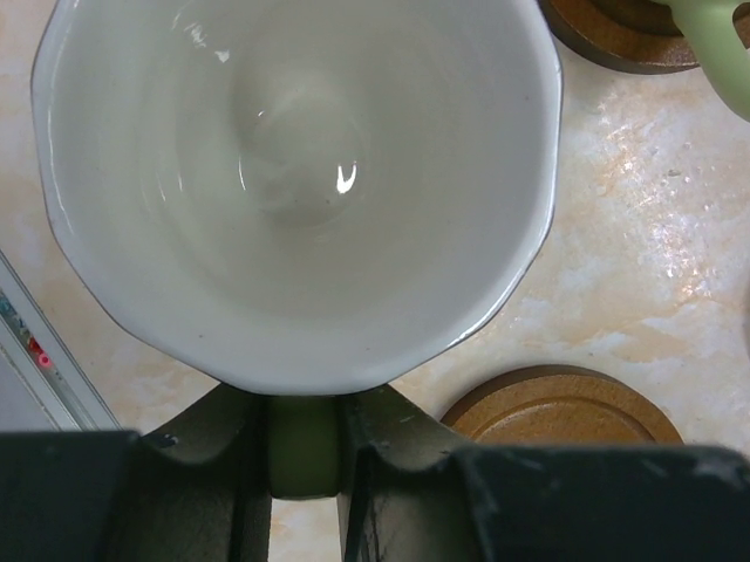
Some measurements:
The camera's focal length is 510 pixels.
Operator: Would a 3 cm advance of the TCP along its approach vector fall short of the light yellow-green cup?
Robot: yes
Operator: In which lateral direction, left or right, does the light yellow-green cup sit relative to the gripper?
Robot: right
